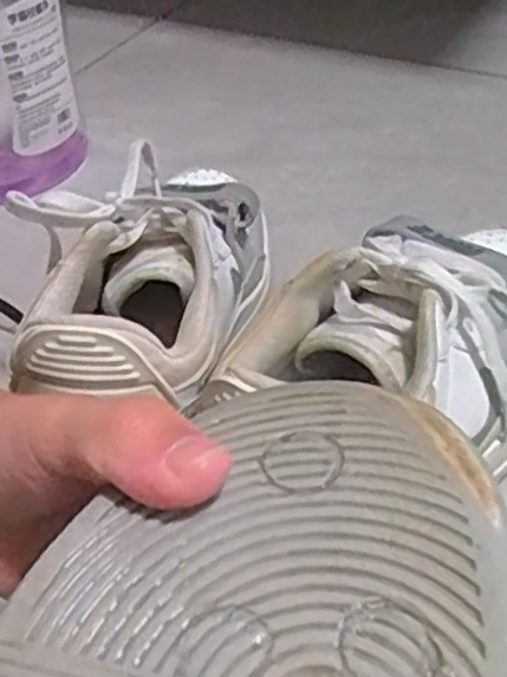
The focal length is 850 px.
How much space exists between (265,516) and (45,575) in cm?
4.2

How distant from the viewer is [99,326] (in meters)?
0.289

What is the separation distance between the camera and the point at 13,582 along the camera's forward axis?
0.227 m

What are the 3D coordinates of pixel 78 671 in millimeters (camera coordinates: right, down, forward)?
(-30, 56, 148)

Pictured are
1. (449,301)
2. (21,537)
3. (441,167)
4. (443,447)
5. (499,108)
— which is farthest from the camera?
(499,108)

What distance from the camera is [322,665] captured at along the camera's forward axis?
0.143 m

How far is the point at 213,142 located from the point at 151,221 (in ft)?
0.753

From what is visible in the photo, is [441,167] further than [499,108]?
No

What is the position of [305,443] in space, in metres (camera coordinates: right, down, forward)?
(0.010, 0.021, 0.176)

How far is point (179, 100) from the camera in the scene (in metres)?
0.651

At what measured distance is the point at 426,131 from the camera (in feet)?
1.976

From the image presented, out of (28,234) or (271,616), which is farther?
(28,234)

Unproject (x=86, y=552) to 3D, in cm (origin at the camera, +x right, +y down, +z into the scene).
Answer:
(-3.2, 4.0, 16.3)

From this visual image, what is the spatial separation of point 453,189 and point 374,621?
17.22 inches

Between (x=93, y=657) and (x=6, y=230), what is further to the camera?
(x=6, y=230)

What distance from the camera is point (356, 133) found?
0.607 meters

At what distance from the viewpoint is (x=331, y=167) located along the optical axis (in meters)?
0.575

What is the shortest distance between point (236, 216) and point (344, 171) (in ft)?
0.607

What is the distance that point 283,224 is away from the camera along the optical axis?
1.759ft

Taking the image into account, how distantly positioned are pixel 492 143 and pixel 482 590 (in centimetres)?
49.5

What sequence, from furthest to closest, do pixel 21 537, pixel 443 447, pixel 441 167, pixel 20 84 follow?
pixel 441 167
pixel 20 84
pixel 21 537
pixel 443 447

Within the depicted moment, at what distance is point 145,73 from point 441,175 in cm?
27.8

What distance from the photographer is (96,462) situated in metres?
0.170
